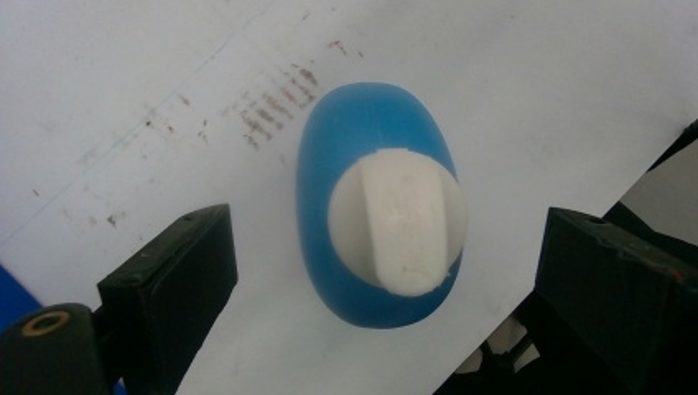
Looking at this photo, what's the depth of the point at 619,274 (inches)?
2.7in
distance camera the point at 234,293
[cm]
26.1cm
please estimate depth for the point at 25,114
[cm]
26.0cm
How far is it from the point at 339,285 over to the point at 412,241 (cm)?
3.2cm
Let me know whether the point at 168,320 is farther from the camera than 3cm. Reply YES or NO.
YES
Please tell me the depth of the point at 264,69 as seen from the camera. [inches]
10.7in
